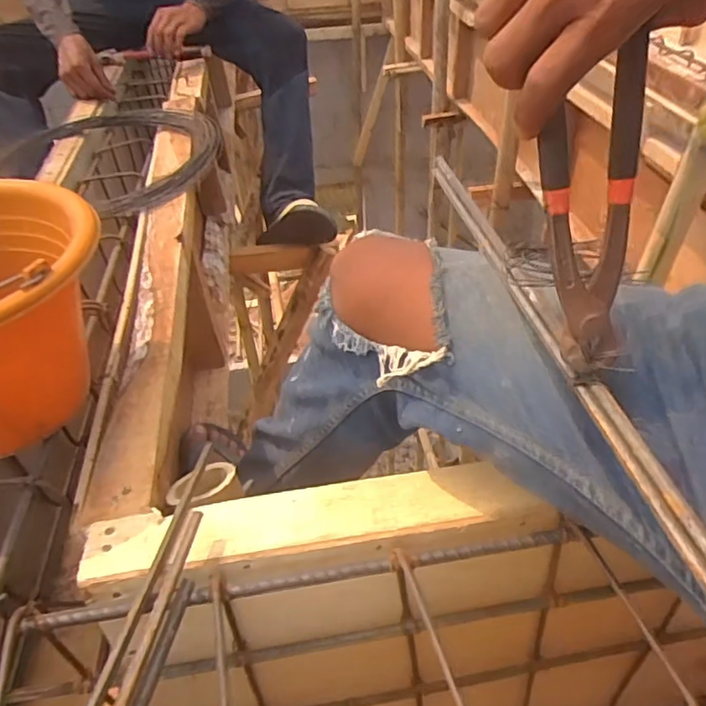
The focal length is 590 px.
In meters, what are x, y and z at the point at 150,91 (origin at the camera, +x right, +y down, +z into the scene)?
(-0.432, -0.557, 1.265)

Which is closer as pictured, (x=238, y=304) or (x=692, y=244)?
(x=692, y=244)

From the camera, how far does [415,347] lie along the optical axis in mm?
437

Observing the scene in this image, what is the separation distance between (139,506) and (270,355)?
1048 millimetres

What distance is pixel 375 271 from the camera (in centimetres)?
47.1

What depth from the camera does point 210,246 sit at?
1214mm

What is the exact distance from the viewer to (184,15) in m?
1.241

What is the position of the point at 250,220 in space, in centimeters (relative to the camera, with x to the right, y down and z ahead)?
(-40.5, -52.1, 234.0)

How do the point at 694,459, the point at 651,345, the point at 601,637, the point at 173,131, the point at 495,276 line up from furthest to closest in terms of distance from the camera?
the point at 173,131 → the point at 601,637 → the point at 495,276 → the point at 651,345 → the point at 694,459

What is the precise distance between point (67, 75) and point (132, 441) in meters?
0.855

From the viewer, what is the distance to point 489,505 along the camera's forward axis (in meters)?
0.469

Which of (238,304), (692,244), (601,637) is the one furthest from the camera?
(238,304)

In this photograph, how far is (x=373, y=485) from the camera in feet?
1.610

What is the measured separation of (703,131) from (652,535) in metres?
1.005

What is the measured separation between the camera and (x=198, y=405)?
0.911 metres

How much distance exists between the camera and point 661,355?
35.6 cm

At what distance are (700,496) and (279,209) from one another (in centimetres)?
117.4

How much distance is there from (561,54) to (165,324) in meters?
0.492

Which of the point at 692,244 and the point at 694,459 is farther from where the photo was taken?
the point at 692,244

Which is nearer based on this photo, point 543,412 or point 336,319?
point 543,412

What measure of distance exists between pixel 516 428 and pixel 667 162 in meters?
1.148

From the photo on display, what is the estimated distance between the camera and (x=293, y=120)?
1.378m

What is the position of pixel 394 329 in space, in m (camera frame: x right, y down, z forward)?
(0.032, -0.018, 0.451)
